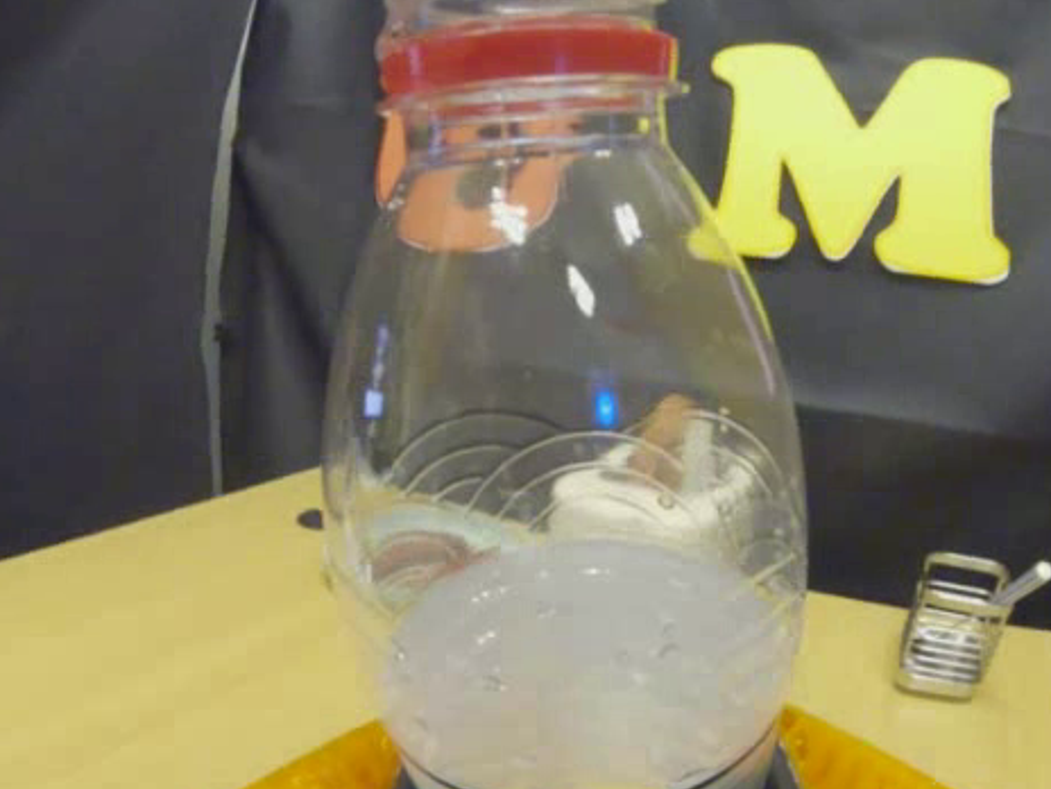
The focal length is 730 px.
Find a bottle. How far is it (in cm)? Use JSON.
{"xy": [558, 420], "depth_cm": 8.0}
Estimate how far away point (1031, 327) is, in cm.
66.1
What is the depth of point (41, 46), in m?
0.632
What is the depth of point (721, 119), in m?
0.775
